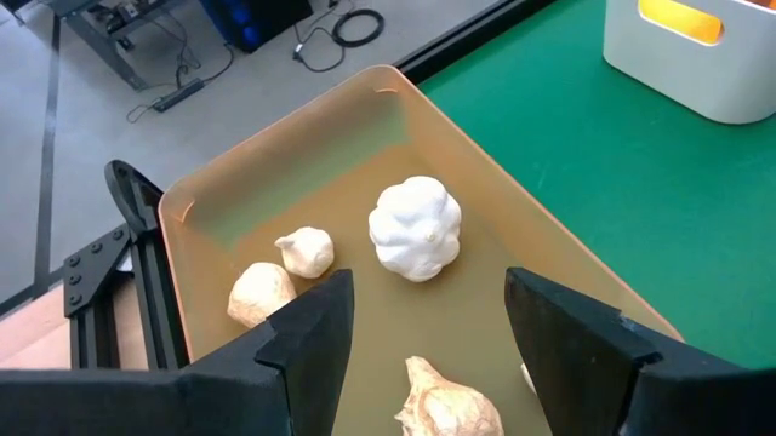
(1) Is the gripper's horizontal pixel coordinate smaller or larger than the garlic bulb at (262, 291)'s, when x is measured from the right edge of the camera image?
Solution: Smaller
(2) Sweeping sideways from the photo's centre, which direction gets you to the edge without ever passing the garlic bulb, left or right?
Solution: Right
